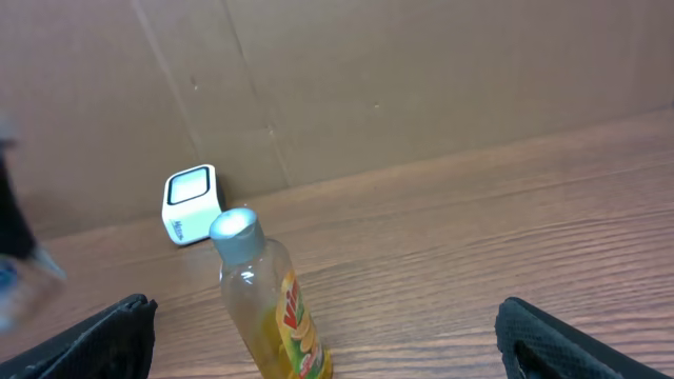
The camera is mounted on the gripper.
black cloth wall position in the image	can't see any black cloth wall
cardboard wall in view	yes
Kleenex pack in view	no
